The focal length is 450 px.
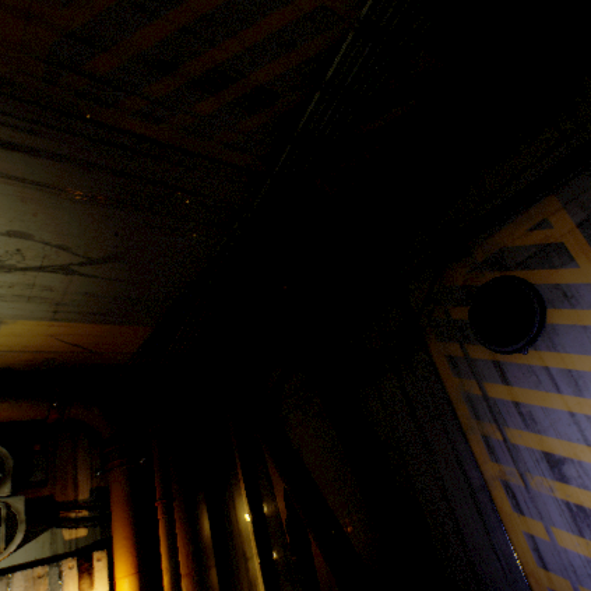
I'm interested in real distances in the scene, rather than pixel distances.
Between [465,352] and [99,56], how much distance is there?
15.1 ft

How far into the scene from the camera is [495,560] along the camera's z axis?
4545 mm

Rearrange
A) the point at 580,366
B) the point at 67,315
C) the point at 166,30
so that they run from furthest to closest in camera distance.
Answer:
the point at 67,315 → the point at 580,366 → the point at 166,30

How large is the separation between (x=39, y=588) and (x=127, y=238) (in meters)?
5.34

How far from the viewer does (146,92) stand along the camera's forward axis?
13.5 ft

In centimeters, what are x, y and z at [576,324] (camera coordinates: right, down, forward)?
(268, 28, 414)

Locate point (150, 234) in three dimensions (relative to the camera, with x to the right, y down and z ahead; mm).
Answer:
(-1840, -788, 5804)

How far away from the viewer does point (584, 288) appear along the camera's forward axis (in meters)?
4.11

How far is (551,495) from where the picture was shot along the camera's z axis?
4.18m

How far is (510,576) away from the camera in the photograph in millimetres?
4408

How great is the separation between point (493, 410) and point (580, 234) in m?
1.99

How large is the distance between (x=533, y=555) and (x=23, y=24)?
250 inches

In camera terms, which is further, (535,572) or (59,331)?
(59,331)

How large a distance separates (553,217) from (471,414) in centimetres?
227

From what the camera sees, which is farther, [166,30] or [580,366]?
[580,366]

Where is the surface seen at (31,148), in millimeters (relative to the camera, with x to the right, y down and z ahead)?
(-2487, -1391, 4348)

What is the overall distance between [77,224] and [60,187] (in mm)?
600

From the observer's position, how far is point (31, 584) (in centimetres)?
671

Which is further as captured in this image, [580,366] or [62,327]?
[62,327]

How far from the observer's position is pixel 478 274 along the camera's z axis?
4.99 metres

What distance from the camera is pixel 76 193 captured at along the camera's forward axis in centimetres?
494

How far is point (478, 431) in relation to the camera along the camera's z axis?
15.8 feet

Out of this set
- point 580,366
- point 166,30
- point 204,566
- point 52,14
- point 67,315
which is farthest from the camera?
point 204,566
